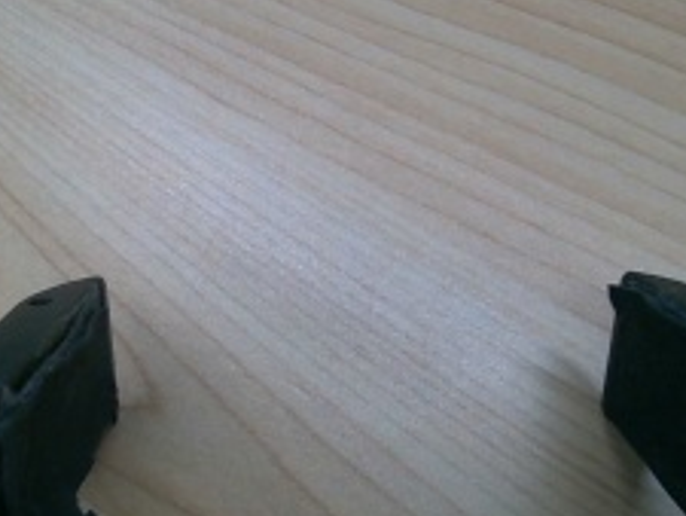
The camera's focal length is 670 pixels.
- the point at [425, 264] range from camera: 11.7cm
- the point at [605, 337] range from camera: 11.2cm
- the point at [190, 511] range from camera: 9.5cm
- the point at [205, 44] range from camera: 14.2cm
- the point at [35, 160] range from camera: 12.5cm
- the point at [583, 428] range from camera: 10.4cm
